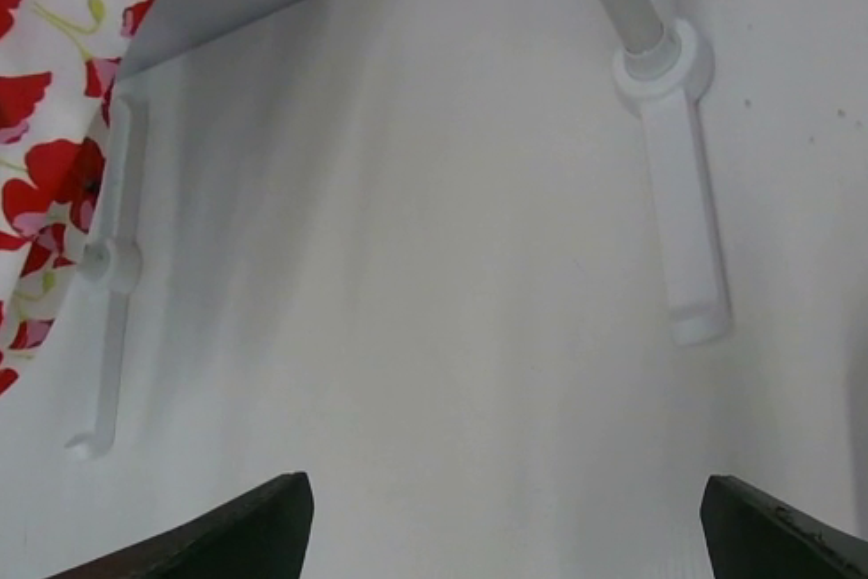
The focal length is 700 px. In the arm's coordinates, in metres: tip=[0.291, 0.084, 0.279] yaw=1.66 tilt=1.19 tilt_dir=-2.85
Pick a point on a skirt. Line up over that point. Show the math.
Skirt: at (4, 79)
Where the gripper would land: (711, 536)
Offset right in the picture ~ -0.308 m
Offset up in the picture ~ 0.240 m
Picture right, in the arm's axes = (cos(yaw), sin(yaw)) = (cos(1.66), sin(1.66)) = (-0.089, 0.996)
Picture up, in the arm's axes = (-sin(yaw), cos(yaw)) = (-0.996, -0.089)
Move = offset right * picture right + offset up * picture up = -0.308 * (-0.089, 0.996) + 0.240 * (-0.996, -0.089) = (-0.212, -0.328) m
Goal = tip + move = (0.291, 0.084) + (-0.212, -0.328) = (0.079, -0.244) m
Length of the move = sqrt((-0.212)**2 + (-0.328)**2) = 0.391 m
Already lined up (within 0.02 m)? 0.391 >= 0.02, so no
